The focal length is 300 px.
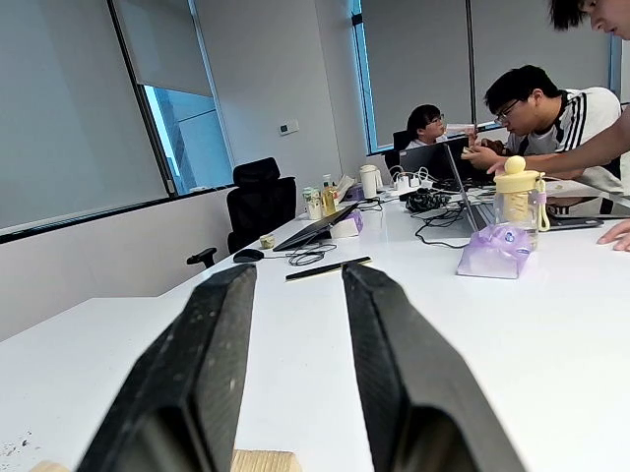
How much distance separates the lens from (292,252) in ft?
3.042

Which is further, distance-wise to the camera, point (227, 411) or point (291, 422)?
point (291, 422)

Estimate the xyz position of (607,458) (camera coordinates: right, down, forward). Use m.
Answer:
(0.230, 0.158, 0.221)

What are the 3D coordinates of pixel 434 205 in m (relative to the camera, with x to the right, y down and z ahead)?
(0.439, -0.168, 1.042)

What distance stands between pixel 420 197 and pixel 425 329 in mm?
1070

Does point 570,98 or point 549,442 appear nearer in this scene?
point 549,442

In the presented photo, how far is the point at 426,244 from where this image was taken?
0.767m

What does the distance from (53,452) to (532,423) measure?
0.503 metres

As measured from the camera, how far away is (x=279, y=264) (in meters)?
0.854

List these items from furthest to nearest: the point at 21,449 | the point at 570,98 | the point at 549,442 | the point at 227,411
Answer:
1. the point at 570,98
2. the point at 21,449
3. the point at 549,442
4. the point at 227,411

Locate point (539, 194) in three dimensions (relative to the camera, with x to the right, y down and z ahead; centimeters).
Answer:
(41.9, -10.7, 54.2)

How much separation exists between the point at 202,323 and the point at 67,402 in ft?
1.709

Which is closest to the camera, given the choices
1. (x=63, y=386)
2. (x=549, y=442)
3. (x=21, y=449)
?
(x=549, y=442)

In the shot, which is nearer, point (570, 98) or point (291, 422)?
point (291, 422)

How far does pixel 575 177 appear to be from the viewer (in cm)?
92.2

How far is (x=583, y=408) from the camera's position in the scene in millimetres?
268

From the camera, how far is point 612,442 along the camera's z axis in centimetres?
23.2

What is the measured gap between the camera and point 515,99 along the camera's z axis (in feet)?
3.436

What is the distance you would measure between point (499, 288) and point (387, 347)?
532 millimetres

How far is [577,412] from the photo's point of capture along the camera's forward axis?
10.41 inches

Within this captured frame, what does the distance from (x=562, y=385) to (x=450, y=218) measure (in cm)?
71.6

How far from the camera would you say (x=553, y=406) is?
27.6 cm

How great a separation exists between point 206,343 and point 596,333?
1.549ft
